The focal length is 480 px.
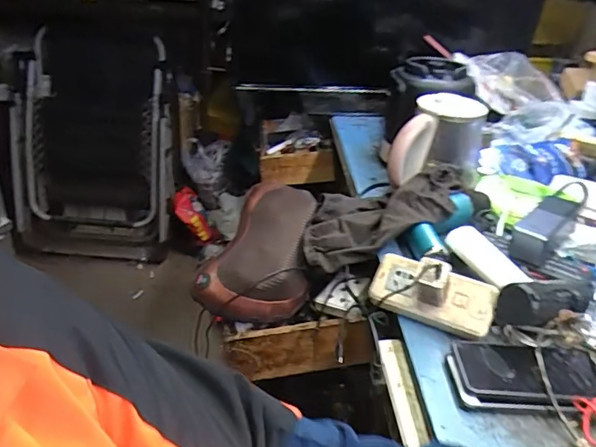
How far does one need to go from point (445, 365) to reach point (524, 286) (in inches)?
5.26

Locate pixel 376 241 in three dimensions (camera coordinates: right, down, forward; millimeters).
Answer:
(129, 29, 800)

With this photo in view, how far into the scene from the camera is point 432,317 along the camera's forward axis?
2.042ft

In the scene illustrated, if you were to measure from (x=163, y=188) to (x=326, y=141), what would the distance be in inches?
37.60

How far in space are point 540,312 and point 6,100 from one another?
2.07 m

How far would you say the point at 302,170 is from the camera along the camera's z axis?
153.8cm

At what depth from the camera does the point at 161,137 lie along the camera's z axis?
80.71 inches

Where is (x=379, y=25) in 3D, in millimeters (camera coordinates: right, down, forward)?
(400, -968, 2373)

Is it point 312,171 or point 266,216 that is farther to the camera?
point 312,171

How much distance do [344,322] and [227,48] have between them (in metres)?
1.51

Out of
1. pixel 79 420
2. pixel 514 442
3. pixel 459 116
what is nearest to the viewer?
pixel 79 420

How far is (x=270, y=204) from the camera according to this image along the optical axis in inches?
37.63

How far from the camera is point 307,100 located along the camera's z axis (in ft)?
5.57

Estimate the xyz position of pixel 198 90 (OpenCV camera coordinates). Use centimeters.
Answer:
(-45.6, -61.2, 223.1)

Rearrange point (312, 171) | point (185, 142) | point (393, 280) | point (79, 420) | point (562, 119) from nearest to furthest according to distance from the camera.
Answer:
point (79, 420)
point (393, 280)
point (562, 119)
point (312, 171)
point (185, 142)

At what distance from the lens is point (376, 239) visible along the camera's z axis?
0.80 m

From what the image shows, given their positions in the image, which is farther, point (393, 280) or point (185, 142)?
point (185, 142)

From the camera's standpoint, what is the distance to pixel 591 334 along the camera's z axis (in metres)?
0.59

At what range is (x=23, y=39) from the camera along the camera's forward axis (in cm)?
190.2

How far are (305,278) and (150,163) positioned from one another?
155.8cm

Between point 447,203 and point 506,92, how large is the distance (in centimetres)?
84.7

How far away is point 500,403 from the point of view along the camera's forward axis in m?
0.52

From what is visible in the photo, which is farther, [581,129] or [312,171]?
[312,171]
